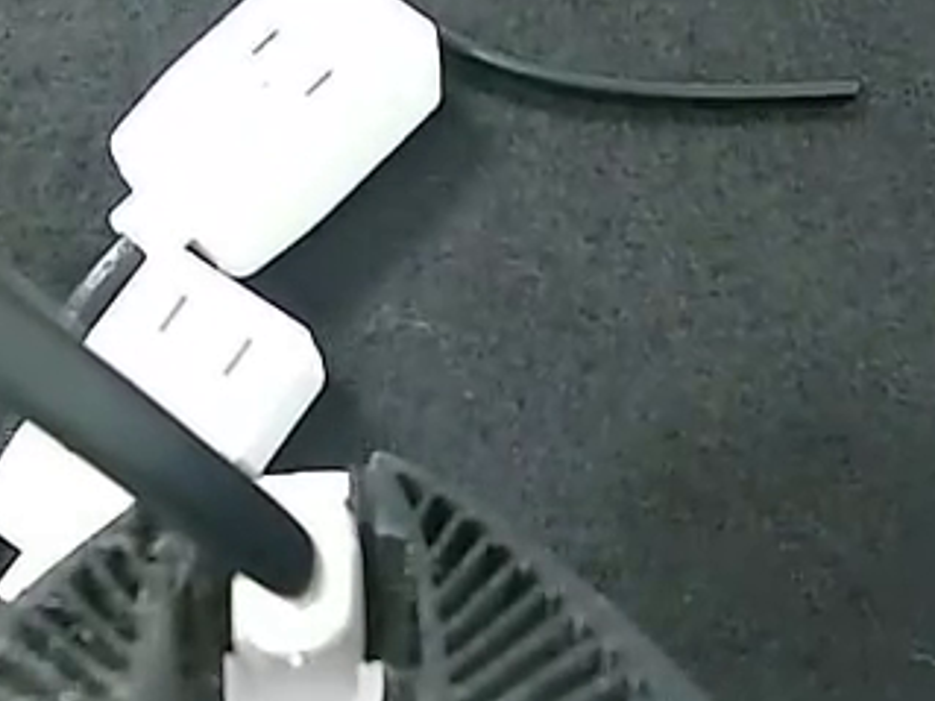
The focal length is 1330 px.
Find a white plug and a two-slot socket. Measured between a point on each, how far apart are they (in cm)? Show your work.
White plug: at (300, 655), depth ≈ 11.5 cm
Two-slot socket: at (209, 356), depth ≈ 18.7 cm
Offset in the image plane ≈ 3.0 cm
Depth offset = 18.7 - 11.5 = 7.2 cm
Distance = √(offset in the image plane² + depth offset²) = √(3.0² + 7.2²) = 7.8 cm
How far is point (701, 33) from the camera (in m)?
0.222
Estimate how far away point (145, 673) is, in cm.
9.9
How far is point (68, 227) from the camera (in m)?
0.221
